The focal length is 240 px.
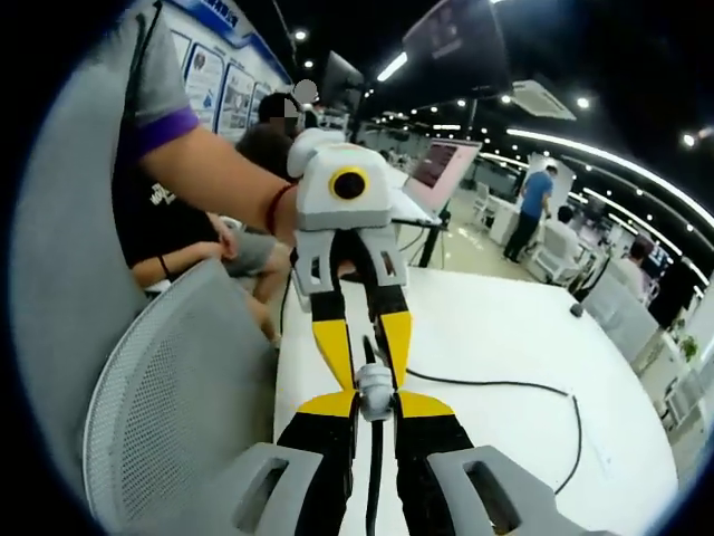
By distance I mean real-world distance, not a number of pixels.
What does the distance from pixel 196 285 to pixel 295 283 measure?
148 mm

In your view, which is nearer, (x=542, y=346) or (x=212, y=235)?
(x=542, y=346)

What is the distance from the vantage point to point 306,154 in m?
0.156

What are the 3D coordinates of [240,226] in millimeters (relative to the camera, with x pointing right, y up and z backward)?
(-625, 260, -1031)

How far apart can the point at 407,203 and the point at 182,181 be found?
60.7 centimetres

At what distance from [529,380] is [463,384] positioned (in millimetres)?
178

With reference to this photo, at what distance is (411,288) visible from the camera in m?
0.574

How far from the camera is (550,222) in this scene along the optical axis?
2191 millimetres

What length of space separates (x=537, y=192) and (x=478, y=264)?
1470 mm

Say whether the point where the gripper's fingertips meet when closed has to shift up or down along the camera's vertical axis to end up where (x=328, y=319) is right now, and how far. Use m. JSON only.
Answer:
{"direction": "up", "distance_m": 0.036}

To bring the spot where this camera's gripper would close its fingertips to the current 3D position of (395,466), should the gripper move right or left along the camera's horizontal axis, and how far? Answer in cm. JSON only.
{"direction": "right", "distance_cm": 3.1}

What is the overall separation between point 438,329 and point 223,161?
47.2 centimetres

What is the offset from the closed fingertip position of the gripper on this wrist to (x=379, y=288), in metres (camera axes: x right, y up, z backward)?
(0.005, 0.055, -0.043)

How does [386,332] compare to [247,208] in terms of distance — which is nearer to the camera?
[386,332]

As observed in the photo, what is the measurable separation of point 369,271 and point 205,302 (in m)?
0.200

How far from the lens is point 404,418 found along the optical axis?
7.6cm

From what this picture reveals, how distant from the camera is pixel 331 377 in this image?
1.060 feet

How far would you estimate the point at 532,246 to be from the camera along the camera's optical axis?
3.067 m

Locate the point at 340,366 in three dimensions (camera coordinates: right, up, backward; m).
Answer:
(-0.015, -0.052, -0.133)

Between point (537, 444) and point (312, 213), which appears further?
point (537, 444)

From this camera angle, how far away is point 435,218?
586 millimetres

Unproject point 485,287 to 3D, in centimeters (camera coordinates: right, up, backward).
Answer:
(37.4, -2.8, -67.8)

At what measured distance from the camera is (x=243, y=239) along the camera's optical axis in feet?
3.053

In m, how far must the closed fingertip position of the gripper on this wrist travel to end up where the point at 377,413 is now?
0.024

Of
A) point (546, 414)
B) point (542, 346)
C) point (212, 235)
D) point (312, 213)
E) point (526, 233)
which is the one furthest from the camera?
point (526, 233)

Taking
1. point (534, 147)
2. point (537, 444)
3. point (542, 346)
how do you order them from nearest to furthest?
1. point (537, 444)
2. point (542, 346)
3. point (534, 147)

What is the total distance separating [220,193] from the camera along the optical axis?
22.4 centimetres
